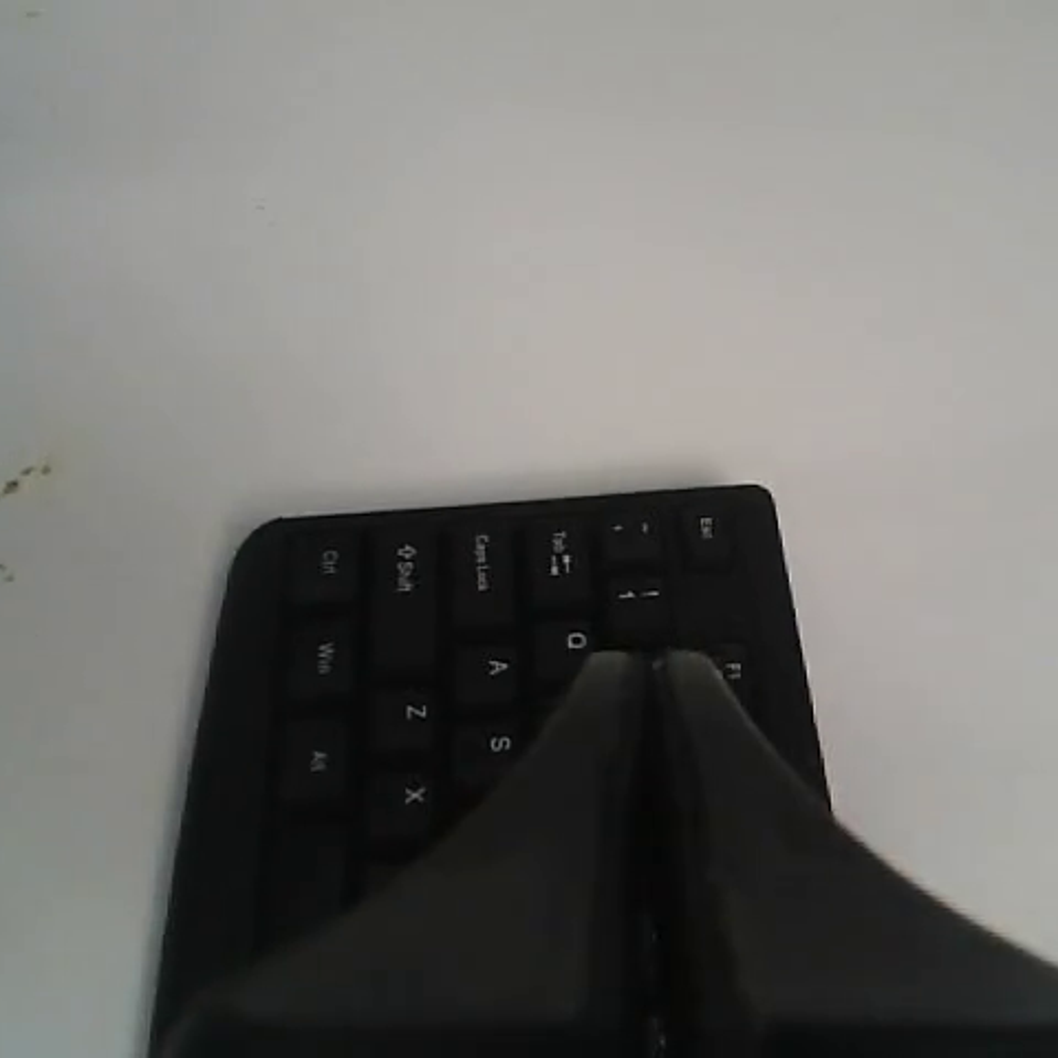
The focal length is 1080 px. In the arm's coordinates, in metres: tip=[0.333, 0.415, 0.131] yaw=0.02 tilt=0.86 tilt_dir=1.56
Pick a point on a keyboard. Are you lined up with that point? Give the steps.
Keyboard: at (439, 664)
Spot straight below the gripper: (602, 939)
Offset right in the picture ~ -0.040 m
Offset up in the picture ~ 0.058 m
Picture right, in the arm's axes = (cos(yaw), sin(yaw)) = (cos(0.02), sin(0.02)) = (1.000, 0.020)
Picture up, in the arm's axes = (-sin(yaw), cos(yaw)) = (-0.020, 1.000)
Move = offset right * picture right + offset up * picture up = -0.040 * (1.000, 0.020) + 0.058 * (-0.020, 1.000) = (-0.041, 0.057) m
Target = tip + move = (0.333, 0.415) + (-0.041, 0.057) = (0.292, 0.472) m
Distance to move = sqrt((-0.041)**2 + 0.057**2) = 0.070 m
Lined up (within 0.02 m)? 0.070 >= 0.02, so no
